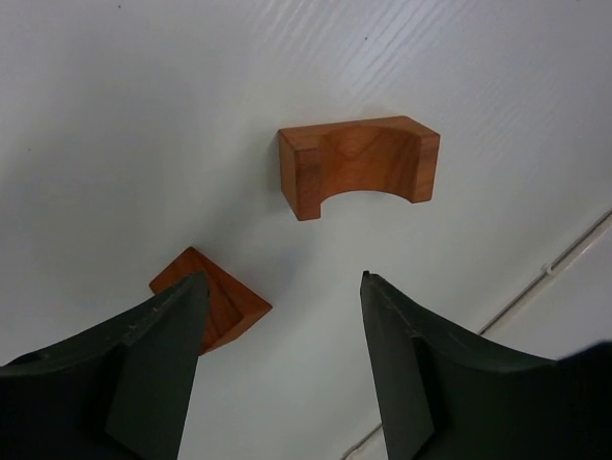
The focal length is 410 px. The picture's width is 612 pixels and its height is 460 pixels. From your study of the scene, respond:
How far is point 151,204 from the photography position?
17.2 cm

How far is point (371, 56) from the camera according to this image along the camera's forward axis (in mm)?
167

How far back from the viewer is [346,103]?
0.570ft

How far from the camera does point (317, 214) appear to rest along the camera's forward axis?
16.4 centimetres

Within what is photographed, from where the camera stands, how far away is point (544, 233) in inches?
9.71

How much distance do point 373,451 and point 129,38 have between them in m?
0.31

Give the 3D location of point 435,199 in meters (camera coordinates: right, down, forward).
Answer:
(0.067, -0.016, 0.212)

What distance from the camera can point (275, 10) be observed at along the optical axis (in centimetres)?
14.9

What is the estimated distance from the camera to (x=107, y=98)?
14.8 centimetres

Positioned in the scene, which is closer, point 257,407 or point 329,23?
point 329,23

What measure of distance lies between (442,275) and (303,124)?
12.9cm

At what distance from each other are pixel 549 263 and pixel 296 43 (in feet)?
0.70

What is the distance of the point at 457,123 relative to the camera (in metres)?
0.19

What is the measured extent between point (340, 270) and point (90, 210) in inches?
4.85

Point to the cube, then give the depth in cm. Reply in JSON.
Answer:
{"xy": [219, 306], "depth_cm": 18.2}

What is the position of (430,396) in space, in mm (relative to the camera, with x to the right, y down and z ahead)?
(21, 28, 67)

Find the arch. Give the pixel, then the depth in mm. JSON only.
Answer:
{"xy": [359, 164], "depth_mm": 178}

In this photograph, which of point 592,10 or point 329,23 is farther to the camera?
point 592,10

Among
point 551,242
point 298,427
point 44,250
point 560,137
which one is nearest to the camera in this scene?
point 44,250
